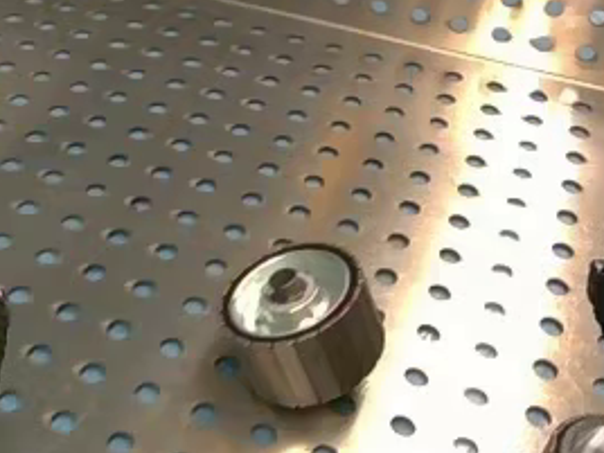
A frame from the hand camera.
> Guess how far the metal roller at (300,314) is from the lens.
approximately 203 mm
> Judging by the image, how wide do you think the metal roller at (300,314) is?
approximately 32 mm
